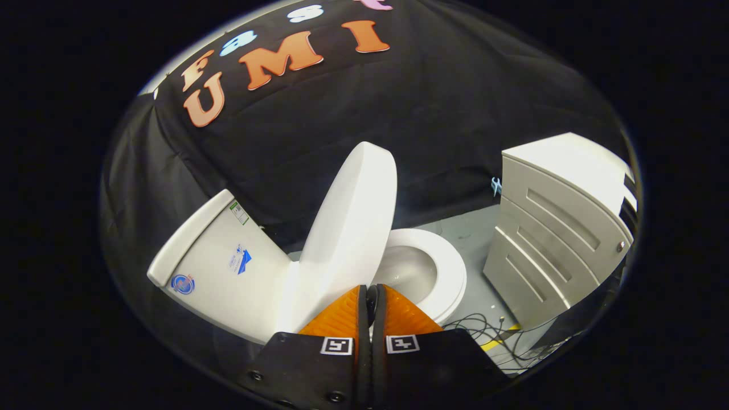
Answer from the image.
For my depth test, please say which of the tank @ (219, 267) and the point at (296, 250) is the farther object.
the point at (296, 250)

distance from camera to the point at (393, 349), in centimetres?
approx. 6.0 cm

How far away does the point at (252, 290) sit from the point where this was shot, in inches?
approx. 14.1 in

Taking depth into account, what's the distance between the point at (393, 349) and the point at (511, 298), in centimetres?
approx. 70.5 cm

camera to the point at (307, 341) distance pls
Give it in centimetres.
approx. 6.2 cm

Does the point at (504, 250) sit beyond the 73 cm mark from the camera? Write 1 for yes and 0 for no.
0

